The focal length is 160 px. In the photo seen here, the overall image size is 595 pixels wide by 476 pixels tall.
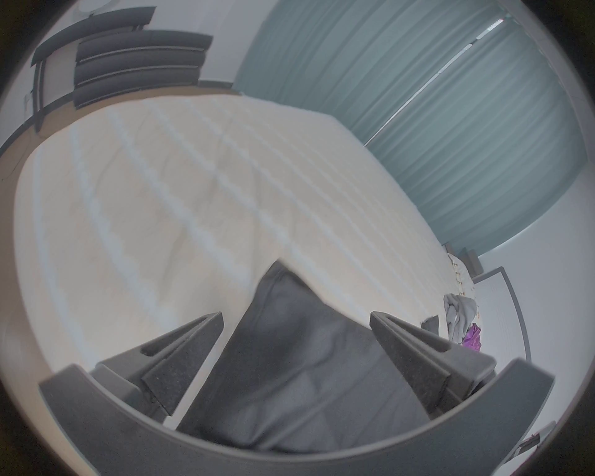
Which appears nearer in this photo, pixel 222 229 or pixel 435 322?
pixel 222 229

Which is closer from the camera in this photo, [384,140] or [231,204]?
[231,204]

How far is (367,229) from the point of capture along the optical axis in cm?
35.4

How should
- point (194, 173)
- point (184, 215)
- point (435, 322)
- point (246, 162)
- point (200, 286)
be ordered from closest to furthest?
1. point (200, 286)
2. point (184, 215)
3. point (194, 173)
4. point (246, 162)
5. point (435, 322)

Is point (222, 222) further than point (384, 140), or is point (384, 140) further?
point (384, 140)

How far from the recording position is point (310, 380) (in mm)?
132

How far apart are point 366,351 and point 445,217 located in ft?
5.654

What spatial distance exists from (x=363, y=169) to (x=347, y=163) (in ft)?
0.419

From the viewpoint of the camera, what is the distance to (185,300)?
118 mm

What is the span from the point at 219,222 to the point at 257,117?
1.139 ft

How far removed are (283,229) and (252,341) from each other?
0.139 m

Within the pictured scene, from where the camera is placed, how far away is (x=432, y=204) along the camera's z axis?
120.9 centimetres

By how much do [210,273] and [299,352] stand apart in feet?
0.390

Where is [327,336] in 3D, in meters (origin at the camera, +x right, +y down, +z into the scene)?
(0.034, 0.114, 0.167)

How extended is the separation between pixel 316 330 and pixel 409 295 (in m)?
0.308

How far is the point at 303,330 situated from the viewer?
0.516 ft

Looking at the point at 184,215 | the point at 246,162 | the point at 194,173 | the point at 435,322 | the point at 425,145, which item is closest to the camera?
the point at 184,215

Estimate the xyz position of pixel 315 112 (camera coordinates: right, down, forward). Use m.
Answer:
(0.103, -0.706, 0.764)

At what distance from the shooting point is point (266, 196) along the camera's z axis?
0.231m

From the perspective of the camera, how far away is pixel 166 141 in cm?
17.5

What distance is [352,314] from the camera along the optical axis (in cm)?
21.3

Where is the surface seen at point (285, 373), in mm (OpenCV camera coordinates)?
(-12, 130, 125)

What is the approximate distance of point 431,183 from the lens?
112.3cm
